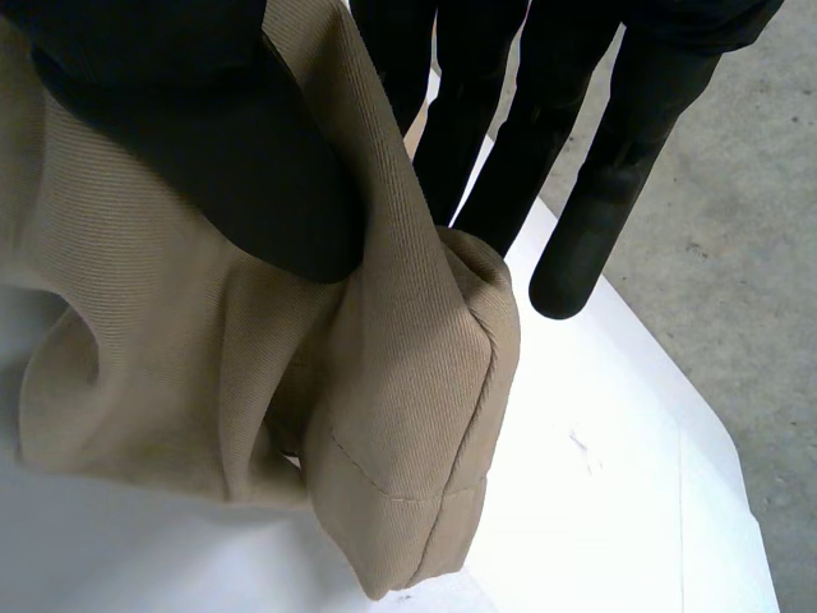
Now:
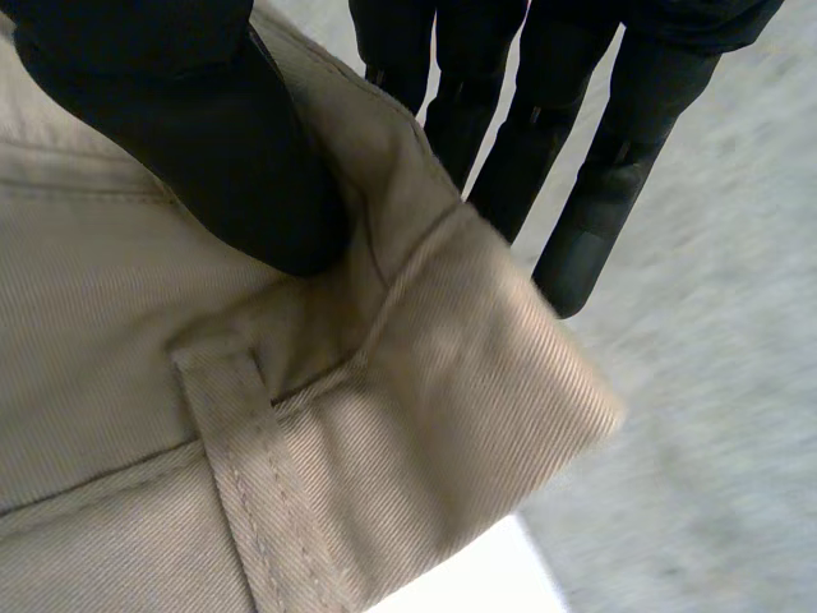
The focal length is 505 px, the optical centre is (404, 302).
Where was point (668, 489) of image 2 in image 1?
[685, 188]
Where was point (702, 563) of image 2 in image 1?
[713, 235]
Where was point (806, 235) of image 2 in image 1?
out of view
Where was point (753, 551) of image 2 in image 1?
[749, 215]
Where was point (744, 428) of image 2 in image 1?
[742, 125]
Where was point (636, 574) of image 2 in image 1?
[665, 255]
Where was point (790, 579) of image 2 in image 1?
[775, 227]
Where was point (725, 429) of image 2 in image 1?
[727, 130]
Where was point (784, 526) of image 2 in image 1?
[771, 192]
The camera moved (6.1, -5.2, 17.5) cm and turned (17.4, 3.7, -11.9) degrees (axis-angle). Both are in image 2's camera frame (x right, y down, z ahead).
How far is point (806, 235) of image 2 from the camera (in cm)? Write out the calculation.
Match in image 1: out of view, so can't triangulate
Depth by eye ~ 42.6 cm
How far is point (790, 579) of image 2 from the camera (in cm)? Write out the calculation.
Match in image 1: (775, 227)
Lens distortion: small
With the camera's turn undone = (775, 227) rotated by (-17.4, -3.7, 11.9) degrees = (726, 454)
Shift in y = 454 - 579 = -125 px
Pixels from centre = 454 - 302 = 152 px
Depth = (focal length * move down - pixels from centre * move ahead) / shift = (505 * (-5.2) - 152 * 17.5) / (-125) = (-2626 - 2660) / (-125) = -5286 / (-125) = 42.3 cm
